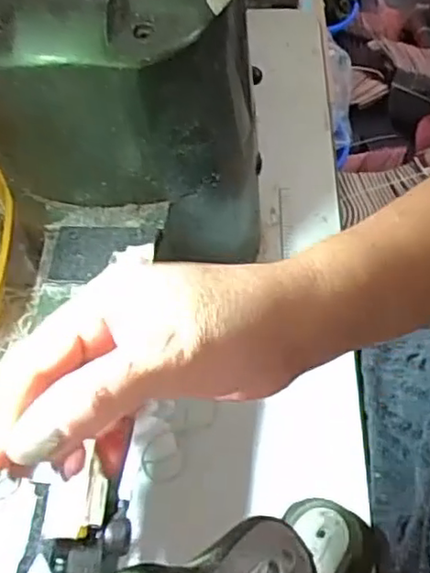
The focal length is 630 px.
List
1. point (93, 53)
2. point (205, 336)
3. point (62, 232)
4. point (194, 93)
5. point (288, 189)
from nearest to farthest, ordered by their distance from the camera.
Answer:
point (205, 336), point (93, 53), point (194, 93), point (62, 232), point (288, 189)

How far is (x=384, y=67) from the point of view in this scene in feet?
5.442

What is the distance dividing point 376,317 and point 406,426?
0.921ft

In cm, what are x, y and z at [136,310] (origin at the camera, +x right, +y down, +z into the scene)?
(-3.0, 0.9, 24.7)

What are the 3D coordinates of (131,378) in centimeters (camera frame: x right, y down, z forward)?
(-2.9, 3.2, 22.3)

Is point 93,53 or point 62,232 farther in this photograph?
point 62,232

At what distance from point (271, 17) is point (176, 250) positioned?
0.408m

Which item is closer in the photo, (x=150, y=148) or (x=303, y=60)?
(x=150, y=148)

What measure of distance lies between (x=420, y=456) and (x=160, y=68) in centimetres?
33.6

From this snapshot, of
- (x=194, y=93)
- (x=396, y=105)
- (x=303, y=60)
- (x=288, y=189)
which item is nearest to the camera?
(x=194, y=93)

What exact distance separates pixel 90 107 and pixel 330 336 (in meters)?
0.209

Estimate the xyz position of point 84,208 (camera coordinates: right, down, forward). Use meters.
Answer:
(-0.094, -0.057, 0.459)

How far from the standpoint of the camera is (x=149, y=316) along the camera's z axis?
24.3 cm

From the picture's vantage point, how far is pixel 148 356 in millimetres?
229

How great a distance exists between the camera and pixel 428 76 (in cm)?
160.9

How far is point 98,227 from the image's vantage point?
45.3 cm

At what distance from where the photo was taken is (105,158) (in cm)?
41.6

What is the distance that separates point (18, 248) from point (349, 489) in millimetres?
421

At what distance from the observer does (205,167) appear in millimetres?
451

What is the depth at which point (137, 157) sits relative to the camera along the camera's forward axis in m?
0.415

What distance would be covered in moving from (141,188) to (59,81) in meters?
0.103

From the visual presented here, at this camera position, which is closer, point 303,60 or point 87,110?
point 87,110

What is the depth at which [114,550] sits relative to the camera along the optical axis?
369 millimetres
